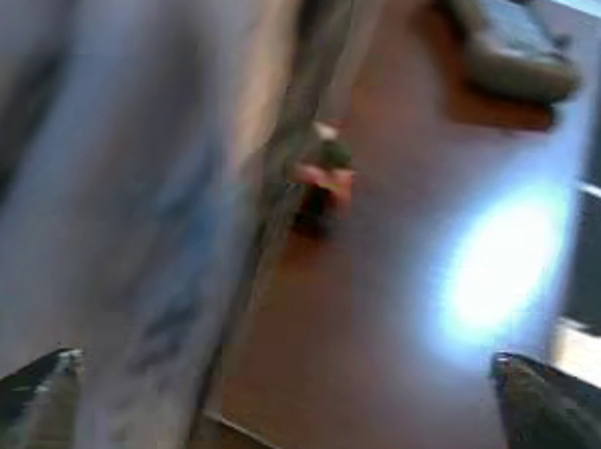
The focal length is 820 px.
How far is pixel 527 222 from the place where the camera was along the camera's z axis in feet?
1.604

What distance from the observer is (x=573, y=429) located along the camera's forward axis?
0.092 metres

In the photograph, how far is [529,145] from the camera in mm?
572

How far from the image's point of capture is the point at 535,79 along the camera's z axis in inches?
23.86

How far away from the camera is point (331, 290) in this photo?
1.274 ft

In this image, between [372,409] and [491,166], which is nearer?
[372,409]

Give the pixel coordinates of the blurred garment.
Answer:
[43, 99]

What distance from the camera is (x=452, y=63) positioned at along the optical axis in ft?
2.132

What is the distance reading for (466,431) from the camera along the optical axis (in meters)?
0.340

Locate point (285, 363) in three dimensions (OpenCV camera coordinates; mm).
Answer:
(-7, 58, 342)

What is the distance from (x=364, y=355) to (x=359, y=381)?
16 millimetres

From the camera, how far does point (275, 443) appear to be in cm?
30.6

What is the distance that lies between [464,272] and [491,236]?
0.147ft

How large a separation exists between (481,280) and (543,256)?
54mm

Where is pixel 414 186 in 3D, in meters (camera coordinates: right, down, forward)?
(0.065, -0.022, 0.487)

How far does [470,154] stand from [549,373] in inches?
17.50
